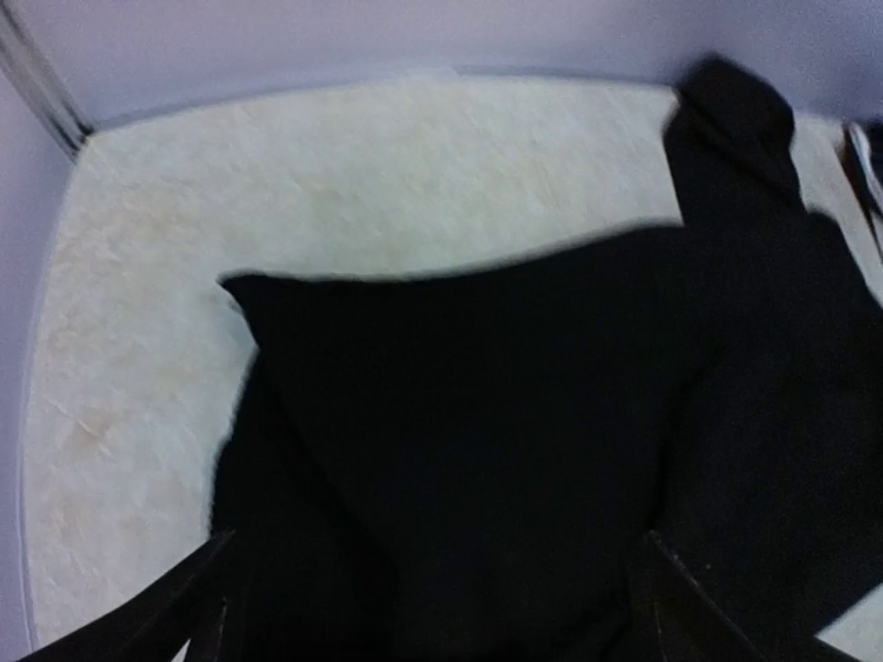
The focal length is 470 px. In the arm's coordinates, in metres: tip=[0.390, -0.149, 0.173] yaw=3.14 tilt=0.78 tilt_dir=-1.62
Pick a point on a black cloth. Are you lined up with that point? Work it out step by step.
Black cloth: pixel (455, 451)
Going straight down, the gripper lands at: (423, 516)
Gap right in the picture ~ 0.019 m
Gap up in the picture ~ 0.039 m
Picture right, in the arm's axes = (cos(yaw), sin(yaw)) = (cos(3.14), sin(3.14)) = (-1.000, 0.002)
Picture up, in the arm's axes = (-sin(yaw), cos(yaw)) = (-0.002, -1.000)
Move = gap right * picture right + gap up * picture up = 0.019 * (-1.000, 0.002) + 0.039 * (-0.002, -1.000) = (-0.019, -0.039) m
Goal = tip + move = (0.390, -0.149) + (-0.019, -0.039) = (0.371, -0.188) m
Length of the move = sqrt((-0.019)**2 + (-0.039)**2) = 0.043 m
Lined up (within 0.02 m)? 0.043 >= 0.02, so no
